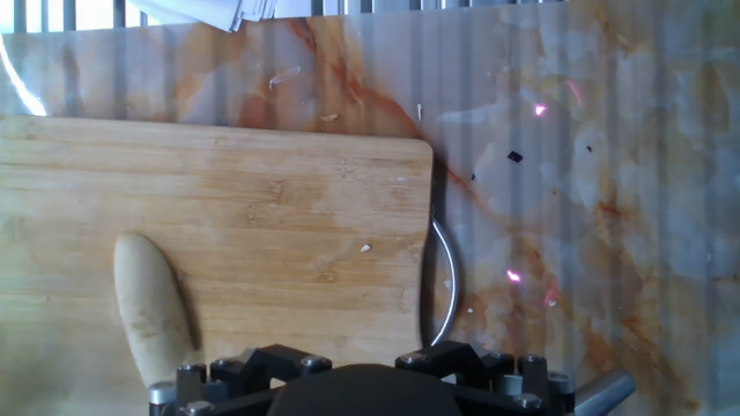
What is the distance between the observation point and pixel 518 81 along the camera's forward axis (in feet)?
1.41

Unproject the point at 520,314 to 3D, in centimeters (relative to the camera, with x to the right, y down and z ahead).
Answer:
(12.0, 9.1, 42.7)

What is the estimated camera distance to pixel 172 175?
0.41 metres

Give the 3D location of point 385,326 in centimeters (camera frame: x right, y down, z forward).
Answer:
(0.9, 9.6, 40.8)

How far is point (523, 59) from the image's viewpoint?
0.43 metres

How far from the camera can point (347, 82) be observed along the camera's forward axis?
42.5cm

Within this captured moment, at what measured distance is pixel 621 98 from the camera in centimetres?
43.1

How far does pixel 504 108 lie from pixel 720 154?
18.3 centimetres

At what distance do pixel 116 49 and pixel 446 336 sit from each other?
35.3 centimetres

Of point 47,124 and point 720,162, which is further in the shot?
point 720,162

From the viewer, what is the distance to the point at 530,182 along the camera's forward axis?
0.43m

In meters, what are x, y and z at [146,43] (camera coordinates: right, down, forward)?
(-0.183, -0.129, 0.422)

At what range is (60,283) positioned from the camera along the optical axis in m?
0.40

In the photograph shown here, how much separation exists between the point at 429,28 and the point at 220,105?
0.595 ft

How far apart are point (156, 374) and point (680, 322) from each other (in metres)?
0.42

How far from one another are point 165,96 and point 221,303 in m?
0.17

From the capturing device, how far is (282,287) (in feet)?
1.33

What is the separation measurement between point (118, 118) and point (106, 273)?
12.3cm

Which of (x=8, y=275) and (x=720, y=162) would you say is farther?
(x=720, y=162)

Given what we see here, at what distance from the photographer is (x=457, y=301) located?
42.4 cm

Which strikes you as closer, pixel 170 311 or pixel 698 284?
pixel 170 311
